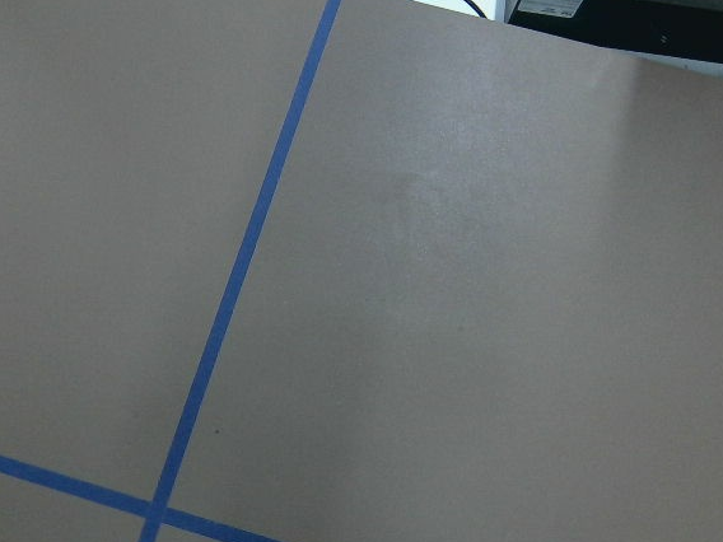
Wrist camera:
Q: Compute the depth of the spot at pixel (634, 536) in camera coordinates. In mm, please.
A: Looks like 374 millimetres.
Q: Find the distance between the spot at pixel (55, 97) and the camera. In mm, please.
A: I'd estimate 426 millimetres.
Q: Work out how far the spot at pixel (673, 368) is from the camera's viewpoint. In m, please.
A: Close to 0.398 metres.
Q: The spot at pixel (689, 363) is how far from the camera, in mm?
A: The spot at pixel (689, 363) sits about 399 millimetres away.
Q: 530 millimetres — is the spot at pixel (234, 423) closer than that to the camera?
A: yep
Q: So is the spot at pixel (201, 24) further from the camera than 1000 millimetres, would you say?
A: nope
